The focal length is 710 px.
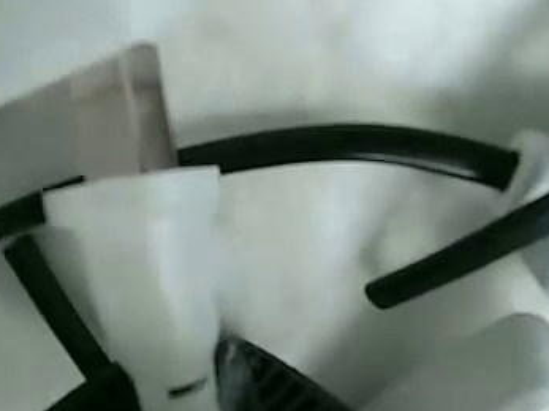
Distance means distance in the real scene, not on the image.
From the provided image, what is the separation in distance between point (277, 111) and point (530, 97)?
0.098 ft

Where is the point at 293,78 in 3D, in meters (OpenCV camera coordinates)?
(0.002, -0.015, 0.084)

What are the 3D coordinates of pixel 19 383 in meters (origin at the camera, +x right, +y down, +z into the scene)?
(-0.039, 0.027, 0.105)

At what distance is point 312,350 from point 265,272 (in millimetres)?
16

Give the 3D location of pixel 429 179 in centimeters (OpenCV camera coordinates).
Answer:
(2.0, -0.3, 9.3)

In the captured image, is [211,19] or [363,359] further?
[363,359]

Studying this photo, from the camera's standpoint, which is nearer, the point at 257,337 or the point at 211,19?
the point at 211,19

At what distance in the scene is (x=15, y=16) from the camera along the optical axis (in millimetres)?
80

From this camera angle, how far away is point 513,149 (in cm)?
9.0

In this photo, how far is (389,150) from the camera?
87 mm

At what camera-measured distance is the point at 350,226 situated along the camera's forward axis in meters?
0.096

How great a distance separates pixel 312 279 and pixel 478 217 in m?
0.024

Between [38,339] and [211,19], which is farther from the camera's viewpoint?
[38,339]

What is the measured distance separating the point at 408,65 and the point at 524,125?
0.056 feet

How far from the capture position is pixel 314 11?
8.0 centimetres

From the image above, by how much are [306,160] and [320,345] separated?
0.105ft

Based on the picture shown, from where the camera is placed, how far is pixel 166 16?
81 mm

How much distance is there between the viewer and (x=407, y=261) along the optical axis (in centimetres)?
9.9

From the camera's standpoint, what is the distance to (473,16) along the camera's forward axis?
0.081 metres

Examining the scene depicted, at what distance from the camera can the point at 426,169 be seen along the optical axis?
0.292ft
